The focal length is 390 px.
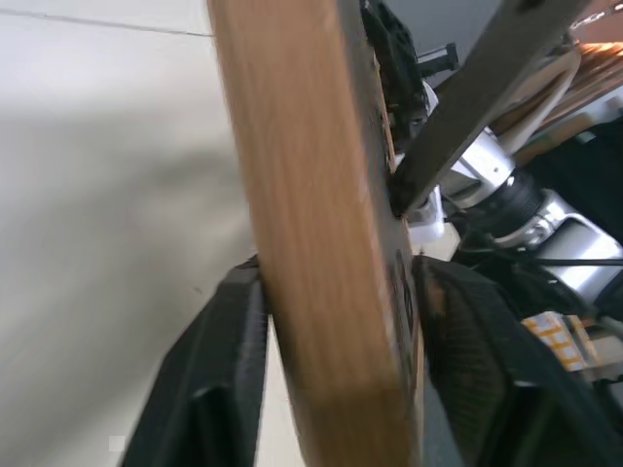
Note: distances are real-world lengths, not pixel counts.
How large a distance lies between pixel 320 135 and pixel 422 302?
0.04m

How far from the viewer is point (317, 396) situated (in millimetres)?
77

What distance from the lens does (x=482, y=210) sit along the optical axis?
1.015 ft

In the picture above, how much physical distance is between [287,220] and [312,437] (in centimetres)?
4.5

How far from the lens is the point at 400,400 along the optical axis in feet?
0.24

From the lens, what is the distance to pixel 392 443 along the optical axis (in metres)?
0.07

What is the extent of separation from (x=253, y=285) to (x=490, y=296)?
47 mm

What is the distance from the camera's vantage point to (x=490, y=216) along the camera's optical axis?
0.31 metres

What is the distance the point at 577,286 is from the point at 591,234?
42 millimetres

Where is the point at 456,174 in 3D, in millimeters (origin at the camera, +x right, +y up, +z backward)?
(109, 45, -287)

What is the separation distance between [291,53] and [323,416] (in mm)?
73

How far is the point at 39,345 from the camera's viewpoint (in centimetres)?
17.6

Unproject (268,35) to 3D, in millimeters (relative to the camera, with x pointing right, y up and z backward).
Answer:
(-8, 39, -75)

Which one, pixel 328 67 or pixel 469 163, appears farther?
pixel 469 163

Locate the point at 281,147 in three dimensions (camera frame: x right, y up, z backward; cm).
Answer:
(-0.6, 1.7, -7.6)

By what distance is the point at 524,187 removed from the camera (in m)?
0.30

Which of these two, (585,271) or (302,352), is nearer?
(302,352)

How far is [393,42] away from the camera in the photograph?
19.5cm

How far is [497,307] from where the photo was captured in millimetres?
69

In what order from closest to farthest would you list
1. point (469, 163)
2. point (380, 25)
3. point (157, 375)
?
point (157, 375), point (380, 25), point (469, 163)

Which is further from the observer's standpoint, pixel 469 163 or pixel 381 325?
pixel 469 163

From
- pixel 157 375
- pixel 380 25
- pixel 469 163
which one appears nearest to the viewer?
pixel 157 375

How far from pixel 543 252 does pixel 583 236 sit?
31 millimetres
